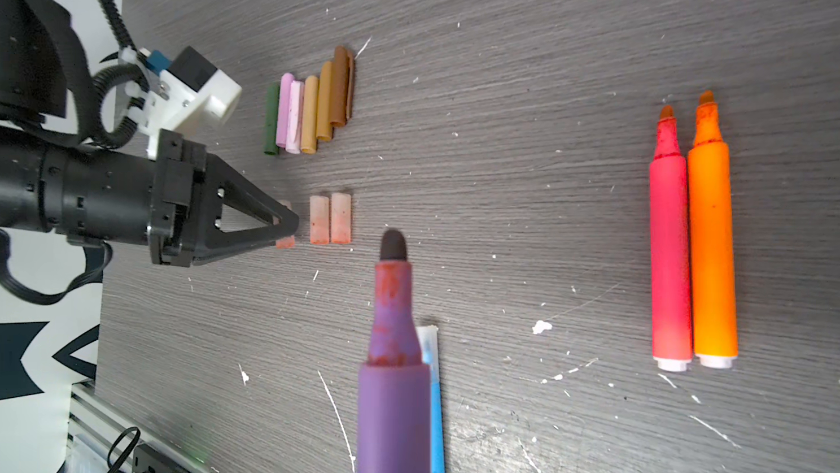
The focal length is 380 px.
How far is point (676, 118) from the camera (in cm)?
19.6
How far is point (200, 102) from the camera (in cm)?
27.6
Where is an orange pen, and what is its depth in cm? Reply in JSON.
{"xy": [707, 161], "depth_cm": 17.6}
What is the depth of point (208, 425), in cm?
41.2
